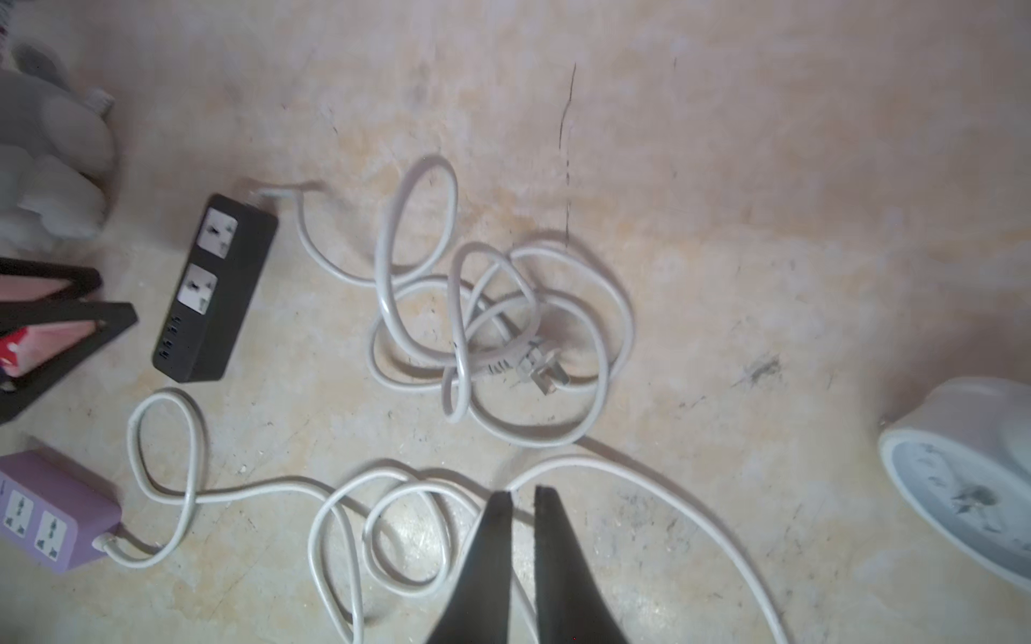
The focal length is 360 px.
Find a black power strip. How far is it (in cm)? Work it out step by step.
Position in the image: (220, 276)
Opposite edges: (180, 382), (246, 205)
Size in the image = √((246 - 180)² + (382 - 205)²) = 189 px
Actual size ≈ 15.8 cm
Distance = focal length × actual size / size in the image = 360 × 15.8 / 189 = 30.1 cm
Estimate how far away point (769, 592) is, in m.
0.24
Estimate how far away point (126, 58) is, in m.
0.42
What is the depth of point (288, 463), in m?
0.32
